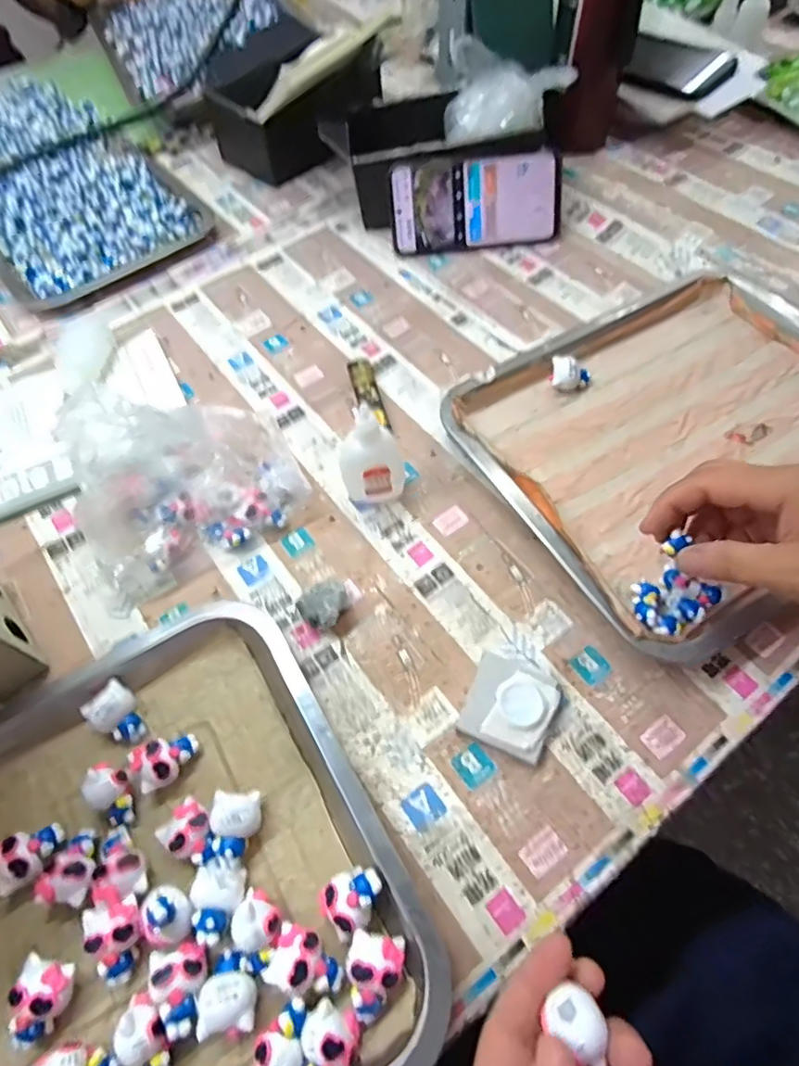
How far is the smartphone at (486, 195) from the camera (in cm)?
56.9
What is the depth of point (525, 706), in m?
0.334
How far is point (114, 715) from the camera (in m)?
0.329
